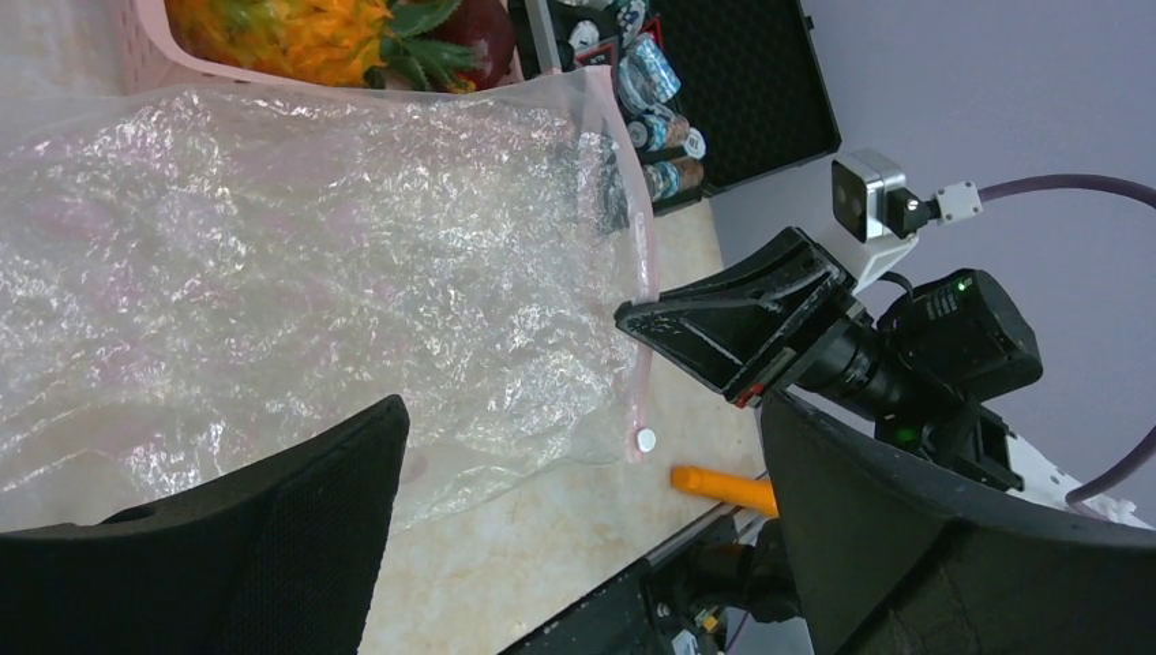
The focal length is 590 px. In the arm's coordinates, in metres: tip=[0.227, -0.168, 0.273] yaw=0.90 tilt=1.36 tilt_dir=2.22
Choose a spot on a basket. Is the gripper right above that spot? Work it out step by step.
Basket: pixel (158, 64)
Spot straight below the gripper: (210, 481)
Offset right in the image ≈ -0.082 m
Offset up in the image ≈ 0.171 m
Image right, in the arm's axes = (cos(yaw), sin(yaw)) = (cos(0.90), sin(0.90)) = (0.622, 0.783)
Image up, in the arm's axes = (-sin(yaw), cos(yaw)) = (-0.783, 0.622)
Move = offset right * image right + offset up * image up = -0.082 * (0.622, 0.783) + 0.171 * (-0.783, 0.622) = (-0.185, 0.042) m
New position = tip + move = (0.227, -0.168) + (-0.185, 0.042) = (0.042, -0.126) m
Distance to move = sqrt((-0.185)^2 + 0.042^2) = 0.190 m
Lined up (within 0.02 m)? 0.190 >= 0.02, so no
